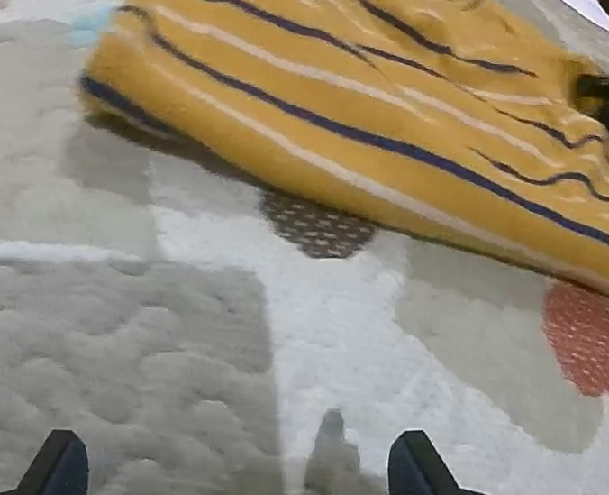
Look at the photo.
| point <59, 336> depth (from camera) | 138 millimetres |
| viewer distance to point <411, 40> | 292 millimetres |
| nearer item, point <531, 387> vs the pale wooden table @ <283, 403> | No pale wooden table in view |
